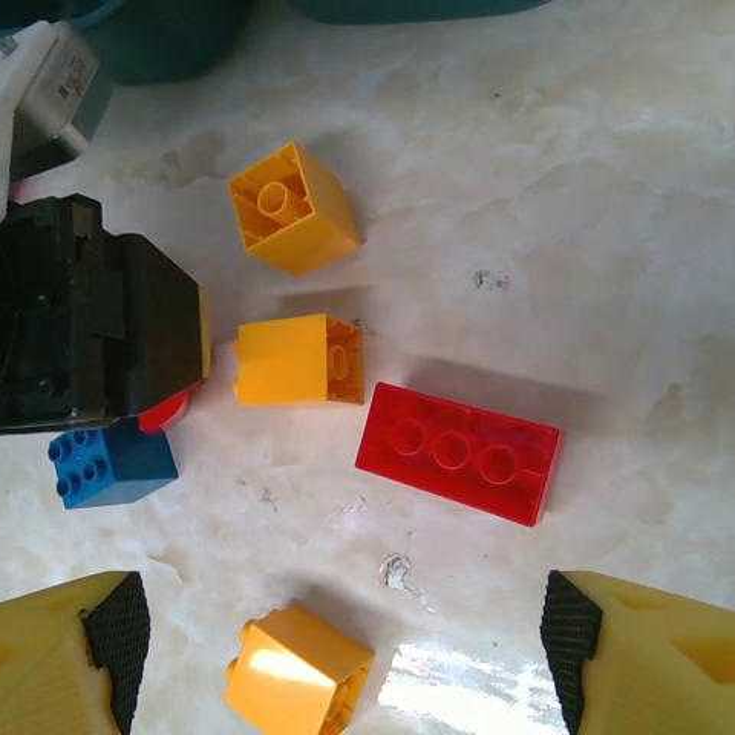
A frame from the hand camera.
If the small orange plastic block at (293, 213) and the blue brick at (109, 466) traded places in a tray, with the blue brick at (109, 466) moving to where the small orange plastic block at (293, 213) is, which way in the image would the blue brick at (109, 466) move, left or right? -> Right
Which direction, right or left from the camera's perspective, does the small orange plastic block at (293, 213) travel if someone pushes it directly toward the blue brick at (109, 466)? -> Left
Does a band rising from the image's bottom edge touch the small orange plastic block at (293, 213) before it touches the blue brick at (109, 466)? -> No
Rotating the picture 90 degrees counterclockwise, which would sit farther right, the blue brick at (109, 466) or the small orange plastic block at (293, 213)? -> The blue brick
